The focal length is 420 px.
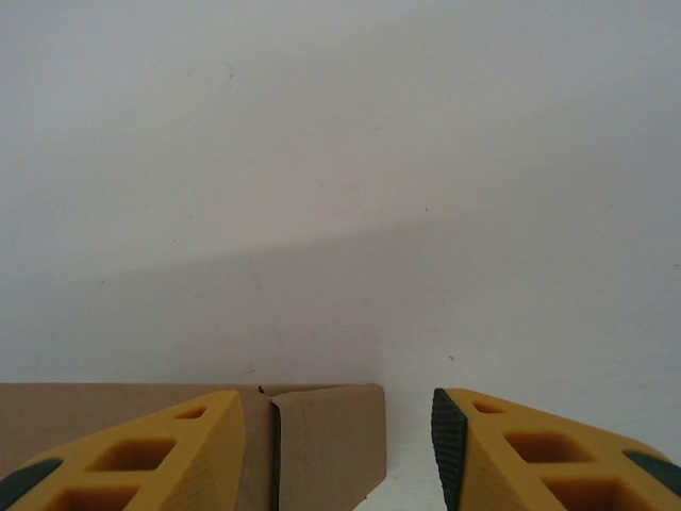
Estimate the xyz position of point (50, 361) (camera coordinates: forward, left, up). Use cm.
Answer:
(26.7, 18.9, -6.9)

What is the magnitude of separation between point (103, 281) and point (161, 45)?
0.18 metres

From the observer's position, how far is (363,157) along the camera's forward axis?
22.5 centimetres

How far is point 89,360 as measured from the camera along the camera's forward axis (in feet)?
0.84

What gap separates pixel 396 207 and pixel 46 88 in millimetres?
326

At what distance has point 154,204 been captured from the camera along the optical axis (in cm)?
26.9

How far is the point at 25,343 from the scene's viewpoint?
279 mm

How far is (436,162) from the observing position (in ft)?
0.69

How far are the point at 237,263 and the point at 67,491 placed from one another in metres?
0.18

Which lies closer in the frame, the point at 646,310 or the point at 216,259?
the point at 646,310

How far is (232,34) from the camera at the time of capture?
283 millimetres

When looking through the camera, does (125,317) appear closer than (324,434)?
No

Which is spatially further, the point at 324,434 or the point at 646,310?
the point at 646,310

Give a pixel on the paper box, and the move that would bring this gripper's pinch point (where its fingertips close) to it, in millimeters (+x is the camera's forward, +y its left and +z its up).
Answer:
[325, 442], offset (38, 7, -24)

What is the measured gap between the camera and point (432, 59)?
225 millimetres

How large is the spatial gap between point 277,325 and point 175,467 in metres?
0.16

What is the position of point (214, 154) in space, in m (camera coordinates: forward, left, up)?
(0.261, 0.081, 0.063)

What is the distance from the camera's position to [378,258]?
20.8 centimetres
